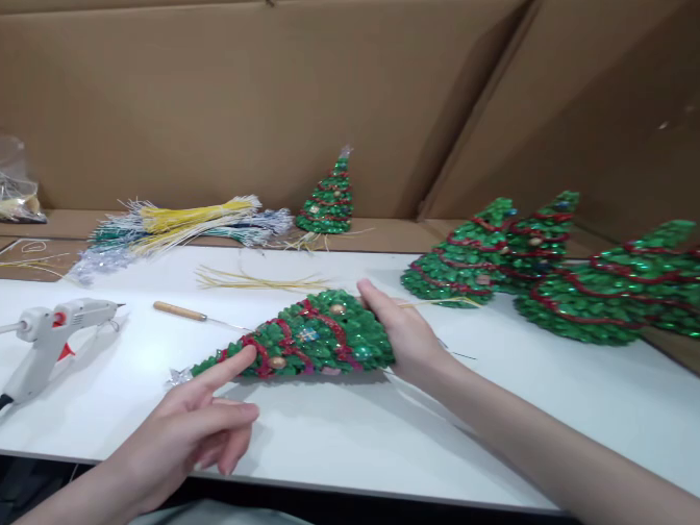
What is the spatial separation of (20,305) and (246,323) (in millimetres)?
295

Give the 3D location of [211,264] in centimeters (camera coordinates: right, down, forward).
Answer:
(-19.6, 0.6, 47.2)

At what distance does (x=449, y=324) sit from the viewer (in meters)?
0.478

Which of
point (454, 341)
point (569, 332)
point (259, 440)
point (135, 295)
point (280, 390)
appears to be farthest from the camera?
point (569, 332)

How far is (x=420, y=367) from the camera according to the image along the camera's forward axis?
0.309 metres

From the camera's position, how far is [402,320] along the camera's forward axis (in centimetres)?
31.0

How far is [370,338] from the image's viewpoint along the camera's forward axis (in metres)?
0.310

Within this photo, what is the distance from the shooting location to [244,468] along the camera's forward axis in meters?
0.240

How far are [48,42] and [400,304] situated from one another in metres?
1.275

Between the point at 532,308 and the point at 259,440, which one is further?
the point at 532,308

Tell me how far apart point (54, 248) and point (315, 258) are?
440 mm

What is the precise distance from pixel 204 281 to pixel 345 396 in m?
0.243

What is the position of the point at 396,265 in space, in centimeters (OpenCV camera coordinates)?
(6.4, 0.6, 59.9)

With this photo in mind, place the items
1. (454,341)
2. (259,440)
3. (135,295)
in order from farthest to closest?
1. (454,341)
2. (135,295)
3. (259,440)

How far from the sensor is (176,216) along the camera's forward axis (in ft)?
1.718

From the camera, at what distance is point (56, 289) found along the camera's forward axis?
33.4 cm

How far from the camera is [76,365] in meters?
0.253

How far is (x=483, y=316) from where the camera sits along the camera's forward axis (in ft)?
1.678

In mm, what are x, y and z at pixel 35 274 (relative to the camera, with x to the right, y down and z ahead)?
(-431, 27, 341)

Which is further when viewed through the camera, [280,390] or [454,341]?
[454,341]

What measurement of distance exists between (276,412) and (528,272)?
41.3 cm

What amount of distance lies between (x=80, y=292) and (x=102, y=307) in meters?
0.136

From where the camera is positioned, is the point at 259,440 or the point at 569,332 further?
the point at 569,332
